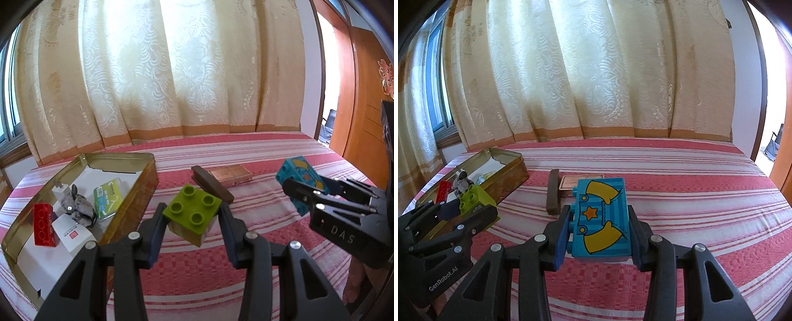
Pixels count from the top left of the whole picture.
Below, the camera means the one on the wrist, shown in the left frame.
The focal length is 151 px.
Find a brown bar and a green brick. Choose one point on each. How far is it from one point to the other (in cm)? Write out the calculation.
Brown bar: pixel (214, 185), depth ≈ 22.0 cm
Green brick: pixel (192, 210), depth ≈ 9.9 cm
Gap across the image ≈ 3.3 cm
Depth gap = 22.0 - 9.9 = 12.1 cm
Straight-line distance = √(gap across the image² + depth gap²) = √(3.3² + 12.1²) = 12.5 cm
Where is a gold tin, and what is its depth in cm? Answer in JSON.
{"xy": [145, 170], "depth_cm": 21.0}
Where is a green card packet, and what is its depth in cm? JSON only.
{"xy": [108, 200], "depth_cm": 18.0}
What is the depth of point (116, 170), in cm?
28.6
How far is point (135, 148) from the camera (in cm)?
40.2
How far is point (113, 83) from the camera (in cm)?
32.6
